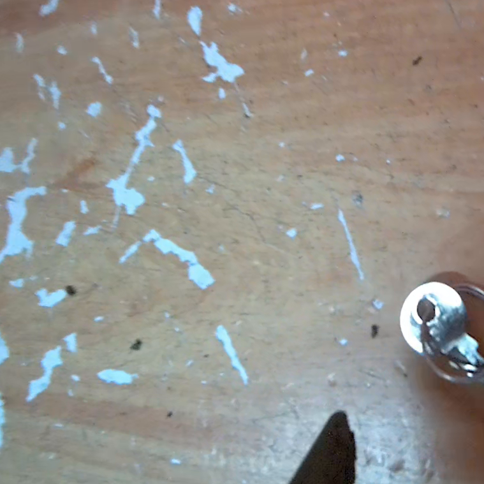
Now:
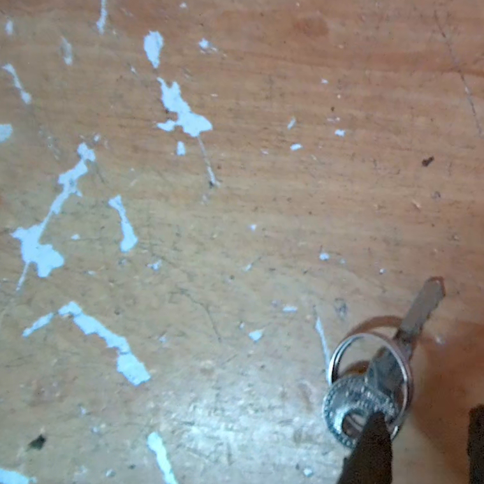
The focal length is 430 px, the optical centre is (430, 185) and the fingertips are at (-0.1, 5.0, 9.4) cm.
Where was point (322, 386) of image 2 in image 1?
[348, 266]
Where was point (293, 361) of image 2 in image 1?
[323, 250]
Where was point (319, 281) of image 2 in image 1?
[338, 179]
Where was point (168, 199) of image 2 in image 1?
[215, 135]
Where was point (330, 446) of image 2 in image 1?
[359, 317]
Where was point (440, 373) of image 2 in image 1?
[448, 240]
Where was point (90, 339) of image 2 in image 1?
[167, 257]
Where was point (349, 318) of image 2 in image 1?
[365, 206]
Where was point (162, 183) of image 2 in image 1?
[210, 124]
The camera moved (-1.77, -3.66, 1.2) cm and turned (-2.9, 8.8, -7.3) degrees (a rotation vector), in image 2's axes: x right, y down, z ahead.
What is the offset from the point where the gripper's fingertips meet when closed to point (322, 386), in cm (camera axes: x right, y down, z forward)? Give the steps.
Same point in image 1: (348, 266)
Lens distortion: small
With the camera's turn undone = (348, 266) rotated by (2.9, -8.8, 7.3) degrees = (269, 231)
Disparity in y = 231 - 386 = -155 px
Pixels from centre = 231 - 185 = 46 px
Depth = (focal length · move down - pixels from centre · move ahead) / disparity = (430 · (-3.66) - 46 · 1.2) / (-155) = (-1573.8 - 55.2) / (-155) = -1629 / (-155) = 10.5 cm
Right of the camera ≈ -2.6 cm
Down from the camera ≈ 4.6 cm
Offset = (right, down, depth) - fingertips = (-2.6, 4.6, 10.5) - (-0.1, 5.0, 9.4) = (-2.5, -0.4, 1.1) cm
Would the fingertips close on that exact spot? maybe
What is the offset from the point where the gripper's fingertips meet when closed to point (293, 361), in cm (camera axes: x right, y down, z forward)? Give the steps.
Same point in image 1: (323, 250)
Lens distortion: small
With the camera's turn undone = (323, 250) rotated by (2.9, -8.8, 7.3) degrees = (244, 212)
Disparity in y = 212 - 361 = -149 px
Pixels from centre = 212 - 185 = 27 px
Depth = (focal length · move down - pixels from centre · move ahead) / disparity = (430 · (-3.66) - 27 · 1.2) / (-149) = (-1573.8 - 32.4) / (-149) = -1606.2 / (-149) = 10.8 cm
Right of the camera ≈ -3.4 cm
Down from the camera ≈ 4.1 cm
Offset = (right, down, depth) - fingertips = (-3.4, 4.1, 10.8) - (-0.1, 5.0, 9.4) = (-3.3, -0.9, 1.4) cm
Would the fingertips close on that exact spot? no
